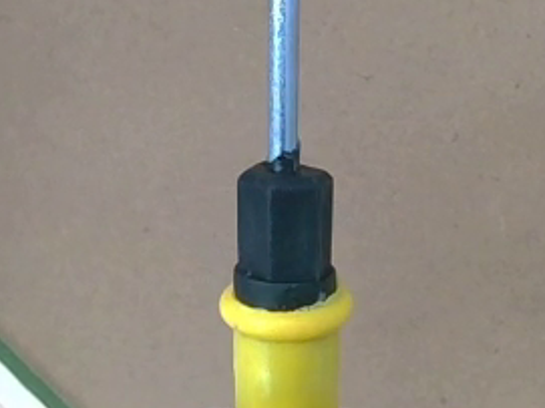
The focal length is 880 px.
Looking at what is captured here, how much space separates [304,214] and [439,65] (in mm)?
136

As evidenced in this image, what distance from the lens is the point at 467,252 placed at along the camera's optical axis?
244 millimetres

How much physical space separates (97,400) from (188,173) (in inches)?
3.23

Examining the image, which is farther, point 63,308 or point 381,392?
point 63,308

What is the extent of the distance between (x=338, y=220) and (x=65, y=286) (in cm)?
9.3

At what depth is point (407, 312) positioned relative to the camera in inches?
9.88

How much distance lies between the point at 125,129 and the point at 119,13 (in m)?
0.03

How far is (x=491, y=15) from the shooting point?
235 millimetres

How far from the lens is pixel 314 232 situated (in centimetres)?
11.7

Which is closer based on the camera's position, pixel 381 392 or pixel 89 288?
pixel 381 392

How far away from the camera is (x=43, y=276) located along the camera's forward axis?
284mm

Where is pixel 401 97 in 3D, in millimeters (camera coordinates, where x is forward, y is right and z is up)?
(244, 36, 29)

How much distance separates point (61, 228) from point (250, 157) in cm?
6.8

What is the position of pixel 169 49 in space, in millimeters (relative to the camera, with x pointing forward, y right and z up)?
(263, -30, 45)

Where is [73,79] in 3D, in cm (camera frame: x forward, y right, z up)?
(27.4, -6.1, 3.8)

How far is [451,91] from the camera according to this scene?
240 millimetres

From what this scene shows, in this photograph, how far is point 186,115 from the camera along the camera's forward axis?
263 mm

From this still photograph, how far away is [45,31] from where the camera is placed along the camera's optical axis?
0.28m

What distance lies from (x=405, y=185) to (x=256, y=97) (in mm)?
50

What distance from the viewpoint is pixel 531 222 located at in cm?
23.8
